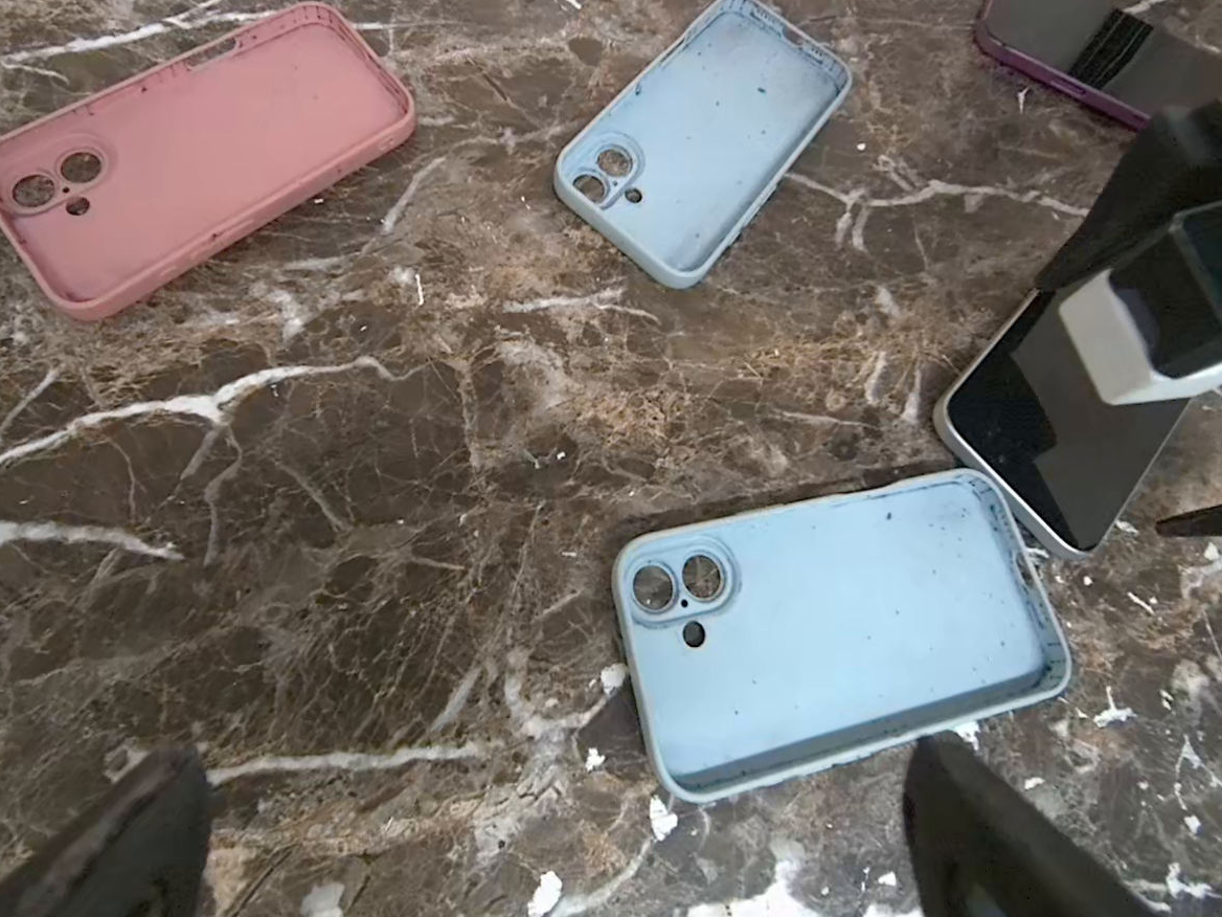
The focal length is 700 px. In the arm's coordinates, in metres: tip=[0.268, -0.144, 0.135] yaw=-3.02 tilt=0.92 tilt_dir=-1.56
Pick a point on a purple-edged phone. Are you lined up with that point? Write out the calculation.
Purple-edged phone: pixel (1086, 54)
Going straight down, the gripper lands at: (489, 772)
Gap right in the picture ≈ 0.291 m
Gap up in the picture ≈ 0.303 m
Picture right, in the arm's axes = (cos(yaw), sin(yaw)) = (cos(-3.02), sin(-3.02)) = (-0.993, -0.121)
Picture up, in the arm's axes = (-sin(yaw), cos(yaw)) = (0.121, -0.993)
Move = gap right × picture right + gap up × picture up = 0.291 × (-0.993, -0.121) + 0.303 × (0.121, -0.993) = (-0.252, -0.336) m
New position = tip + move = (0.268, -0.144) + (-0.252, -0.336) = (0.016, -0.480) m
Length of the move = √((-0.252)² + (-0.336)²) = 0.420 m
Lined up (within 0.02 m)? 0.420 ≥ 0.02, so no
